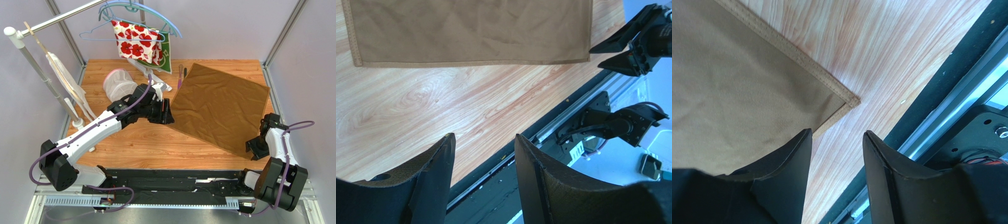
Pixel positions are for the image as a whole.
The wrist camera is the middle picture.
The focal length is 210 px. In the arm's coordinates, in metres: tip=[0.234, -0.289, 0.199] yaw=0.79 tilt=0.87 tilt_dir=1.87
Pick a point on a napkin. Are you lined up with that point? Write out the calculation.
Napkin: pixel (471, 29)
Spot straight below the gripper: (424, 109)
Offset right in the image: about 0.077 m
Offset up in the image: about 0.127 m
Image right, in the arm's axes = (cos(yaw), sin(yaw)) = (cos(0.79), sin(0.79)) = (0.704, 0.710)
Image up, in the arm's axes = (-sin(yaw), cos(yaw)) = (-0.710, 0.704)
Move = offset right * image right + offset up * image up = 0.077 * (0.704, 0.710) + 0.127 * (-0.710, 0.704) = (-0.036, 0.144) m
Goal = tip + move = (0.234, -0.289) + (-0.036, 0.144) = (0.198, -0.145) m
Length of the move = sqrt((-0.036)^2 + 0.144^2) = 0.148 m
Lined up (within 0.02 m)? 0.148 >= 0.02, so no
